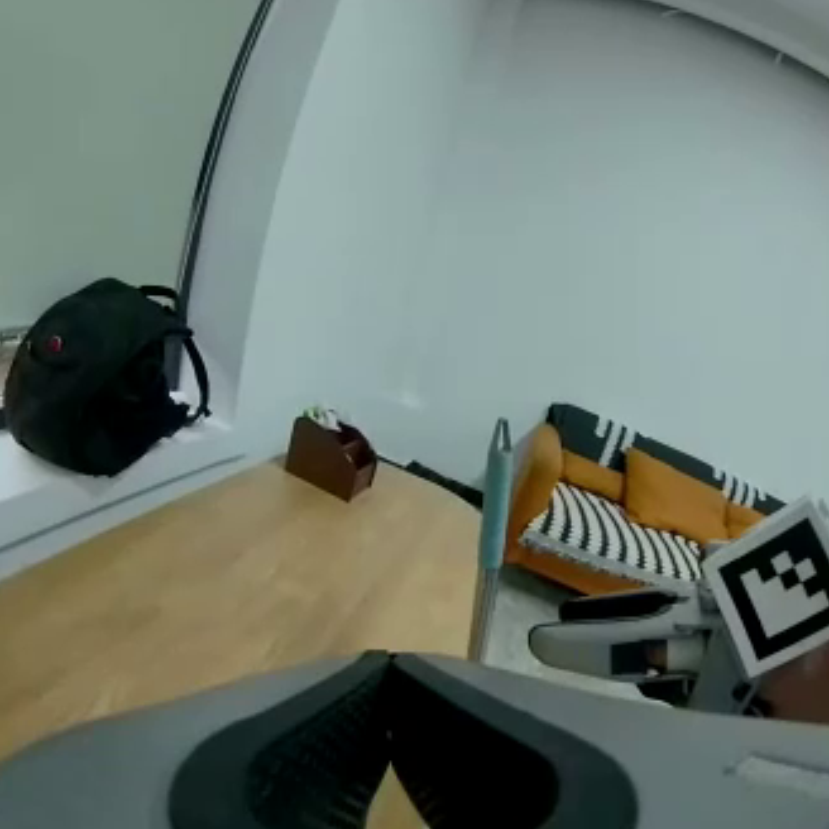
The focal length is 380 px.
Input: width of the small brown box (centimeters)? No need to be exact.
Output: about 12 centimetres
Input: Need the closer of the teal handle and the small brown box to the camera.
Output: the teal handle
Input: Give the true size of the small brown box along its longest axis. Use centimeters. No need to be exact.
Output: about 17 centimetres
